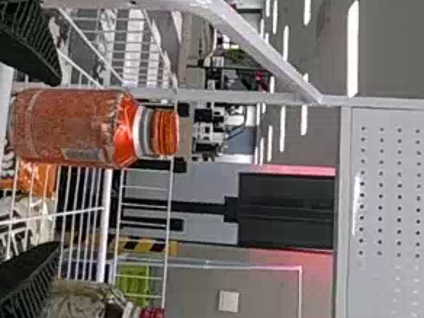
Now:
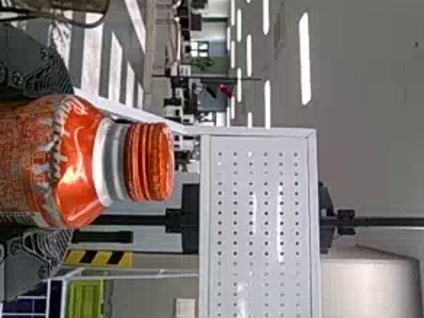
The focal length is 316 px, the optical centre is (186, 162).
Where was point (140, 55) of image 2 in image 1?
[176, 46]
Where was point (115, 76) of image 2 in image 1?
[153, 65]
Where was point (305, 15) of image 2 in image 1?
[356, 3]
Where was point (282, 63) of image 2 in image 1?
[324, 55]
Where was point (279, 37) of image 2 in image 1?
[322, 27]
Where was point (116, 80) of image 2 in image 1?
[154, 69]
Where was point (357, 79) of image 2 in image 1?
[416, 70]
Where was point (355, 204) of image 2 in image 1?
hidden
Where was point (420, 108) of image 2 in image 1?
out of view
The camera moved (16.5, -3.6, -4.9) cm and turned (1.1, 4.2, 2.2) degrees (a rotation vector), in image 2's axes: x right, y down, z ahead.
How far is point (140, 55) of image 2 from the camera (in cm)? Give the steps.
Match in image 1: (176, 46)
Lens distortion: small
With the camera's turn undone = (176, 46) rotated by (-1.1, -4.2, -2.2) degrees = (149, 53)
Parallax in x = 149 - 140 = 9 px, too small to triangulate
Depth: about 628.7 cm
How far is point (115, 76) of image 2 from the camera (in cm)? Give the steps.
Match in image 1: (153, 65)
Lens distortion: small
With the camera's turn undone = (153, 65) rotated by (-1.1, -4.2, -2.2) degrees = (126, 72)
Parallax in x = 126 - 115 = 11 px
Pixels from centre = 126 - 186 = -60 px
Depth = (focal length * move right - pixels from centre * move ahead) / parallax = (316 * 16.5 - (-60) * (-4.9)) / 11 = (5214 - 294) / 11 = 4920 / 11 = 447.3 cm
